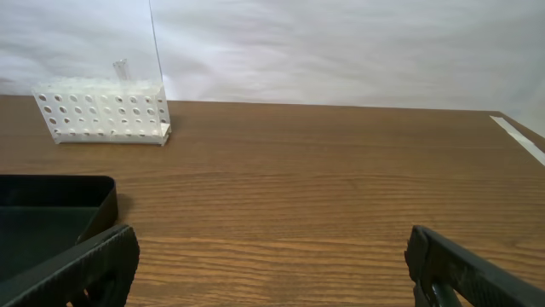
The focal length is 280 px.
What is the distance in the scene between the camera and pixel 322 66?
1.909ft

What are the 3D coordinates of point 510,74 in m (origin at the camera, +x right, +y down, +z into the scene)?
(0.510, -0.174, 0.590)

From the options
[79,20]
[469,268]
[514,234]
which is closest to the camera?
[469,268]

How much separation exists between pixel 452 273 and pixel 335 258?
0.233 m

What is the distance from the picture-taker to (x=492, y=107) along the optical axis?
633 millimetres

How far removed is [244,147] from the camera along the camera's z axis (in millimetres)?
466

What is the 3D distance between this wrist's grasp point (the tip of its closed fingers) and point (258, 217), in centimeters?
24.2

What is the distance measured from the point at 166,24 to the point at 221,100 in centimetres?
18.1

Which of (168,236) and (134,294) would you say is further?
(168,236)

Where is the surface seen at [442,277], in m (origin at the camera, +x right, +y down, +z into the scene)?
(0.048, 0.034, 0.077)

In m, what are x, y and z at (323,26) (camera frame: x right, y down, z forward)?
(0.101, -0.252, 0.539)

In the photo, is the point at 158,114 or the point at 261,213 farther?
the point at 158,114

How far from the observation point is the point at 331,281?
0.269 m

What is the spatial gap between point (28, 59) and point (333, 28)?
0.621 meters

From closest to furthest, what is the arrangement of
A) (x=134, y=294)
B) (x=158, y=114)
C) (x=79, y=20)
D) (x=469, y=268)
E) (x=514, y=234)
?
(x=469, y=268) → (x=134, y=294) → (x=514, y=234) → (x=158, y=114) → (x=79, y=20)

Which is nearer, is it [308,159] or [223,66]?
[308,159]

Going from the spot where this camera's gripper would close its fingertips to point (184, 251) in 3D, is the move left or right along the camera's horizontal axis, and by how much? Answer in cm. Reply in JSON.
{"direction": "left", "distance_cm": 9.1}

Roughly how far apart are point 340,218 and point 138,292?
0.750ft

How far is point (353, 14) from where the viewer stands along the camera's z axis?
1.730ft

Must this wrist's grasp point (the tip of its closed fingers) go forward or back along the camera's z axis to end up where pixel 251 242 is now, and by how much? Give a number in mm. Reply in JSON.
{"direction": "forward", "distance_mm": 206}

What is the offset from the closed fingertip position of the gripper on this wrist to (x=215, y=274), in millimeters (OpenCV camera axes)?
(-55, 84, 172)

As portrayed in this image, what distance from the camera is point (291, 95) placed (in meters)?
0.616

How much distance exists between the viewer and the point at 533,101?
62.7 centimetres

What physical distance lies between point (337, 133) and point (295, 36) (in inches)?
8.28

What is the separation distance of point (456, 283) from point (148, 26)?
617mm

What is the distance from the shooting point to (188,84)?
1.974ft

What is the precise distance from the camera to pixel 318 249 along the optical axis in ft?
0.988
